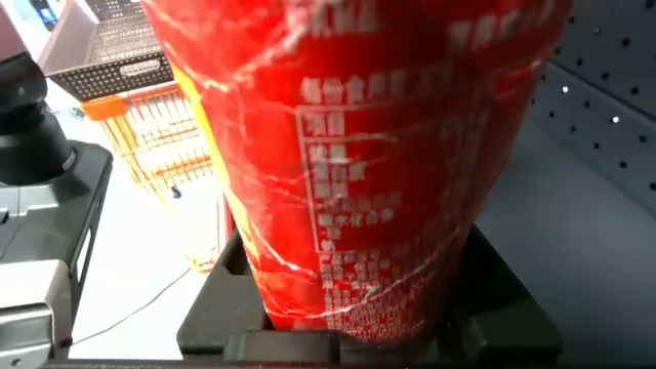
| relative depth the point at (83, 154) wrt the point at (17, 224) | 2.9 inches. |
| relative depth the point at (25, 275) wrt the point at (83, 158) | -4.5 inches. |
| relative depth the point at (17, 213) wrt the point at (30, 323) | 2.9 inches. |
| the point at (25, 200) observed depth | 15.2 inches. |
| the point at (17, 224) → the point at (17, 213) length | 0.8 inches. |
